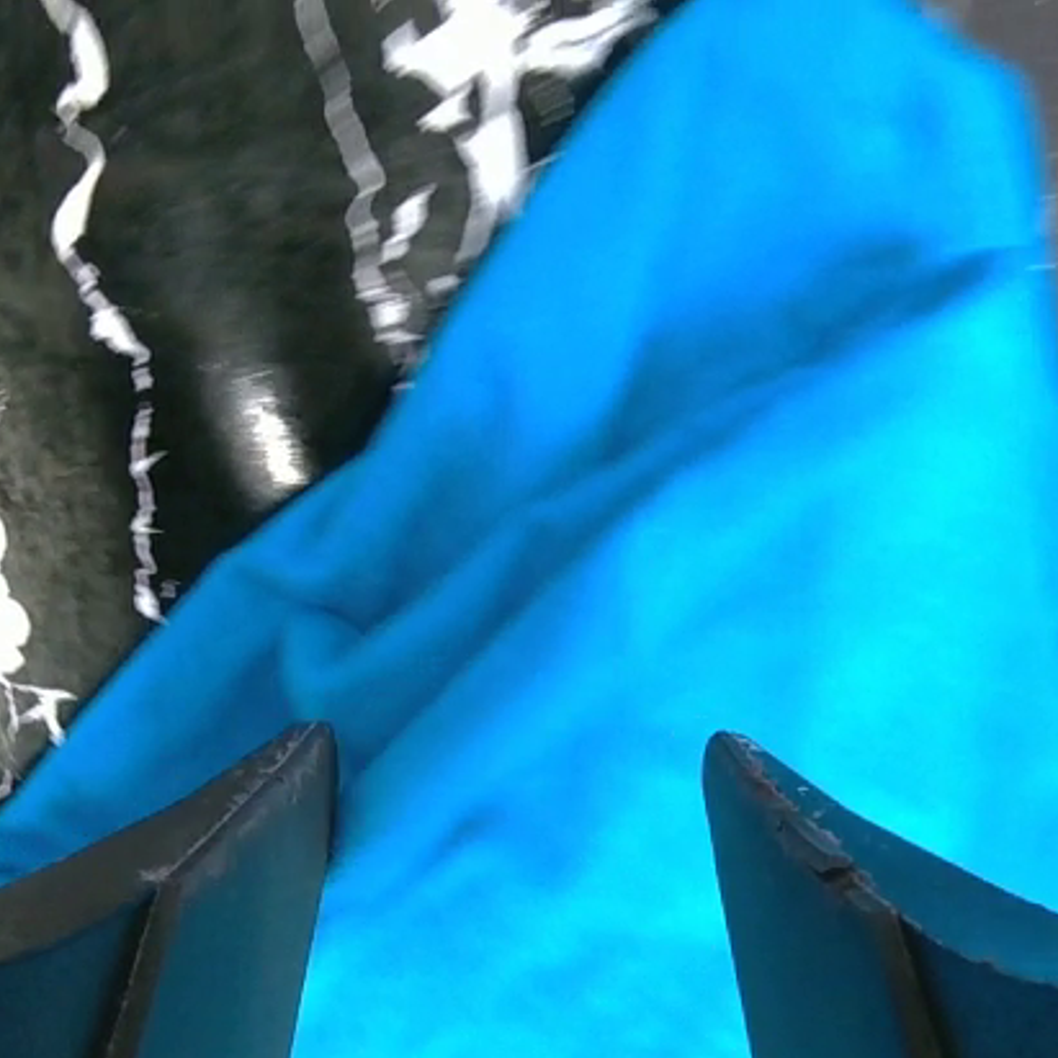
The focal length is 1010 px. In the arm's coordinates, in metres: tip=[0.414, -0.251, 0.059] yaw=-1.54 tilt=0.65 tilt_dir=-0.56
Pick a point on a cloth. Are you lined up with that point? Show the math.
Cloth: pixel (740, 459)
Where the gripper would land, going straight down: (472, 699)
Gap right in the picture ≈ 0.050 m
Gap up in the picture ≈ 0.036 m
Picture right, in the arm's axes = (cos(yaw), sin(yaw)) = (cos(-1.54), sin(-1.54)) = (0.031, -1.000)
Picture up, in the arm's axes = (-sin(yaw), cos(yaw)) = (1.000, 0.031)
Move = gap right * picture right + gap up * picture up = 0.050 * (0.031, -1.000) + 0.036 * (1.000, 0.031) = (0.038, -0.049) m
New position = tip + move = (0.414, -0.251) + (0.038, -0.049) = (0.452, -0.300) m
Distance to move = sqrt(0.038^2 + (-0.049)^2) = 0.062 m
Lined up (within 0.02 m)? 0.062 >= 0.02, so no
